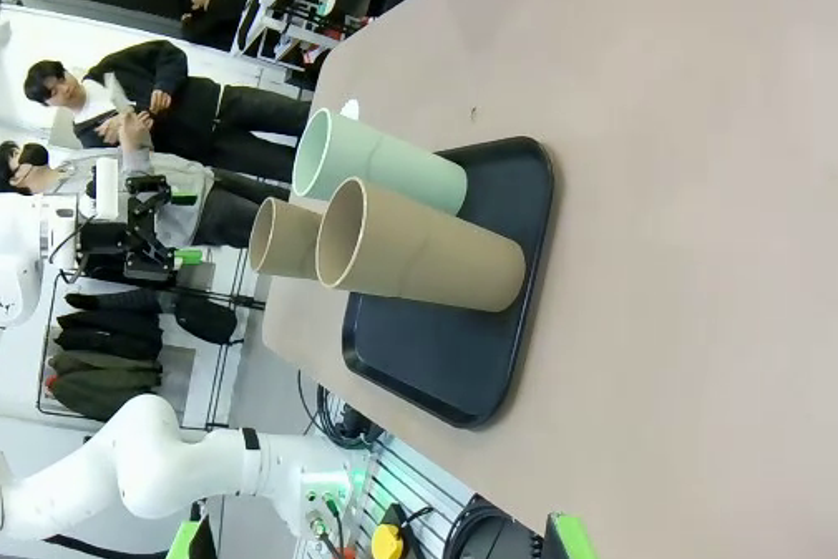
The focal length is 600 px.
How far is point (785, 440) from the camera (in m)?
0.27
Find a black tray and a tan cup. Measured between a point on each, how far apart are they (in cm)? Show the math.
Black tray: at (440, 357), depth ≈ 58.9 cm
Tan cup: at (389, 246), depth ≈ 42.2 cm
Gap across the image ≈ 9.5 cm
Depth gap = 58.9 - 42.2 = 16.7 cm
Distance = √(gap across the image² + depth gap²) = √(9.5² + 16.7²) = 19.2 cm
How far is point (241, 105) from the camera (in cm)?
231.3
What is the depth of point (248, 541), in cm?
382.3
